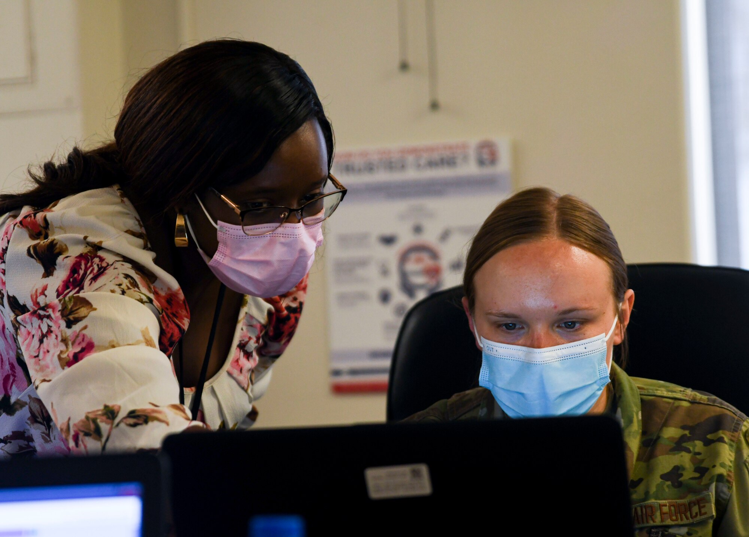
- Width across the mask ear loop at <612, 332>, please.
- 5 millimetres
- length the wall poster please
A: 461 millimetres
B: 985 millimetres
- A: 461 millimetres
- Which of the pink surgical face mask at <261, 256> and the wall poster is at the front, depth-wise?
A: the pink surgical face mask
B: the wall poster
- A: the pink surgical face mask
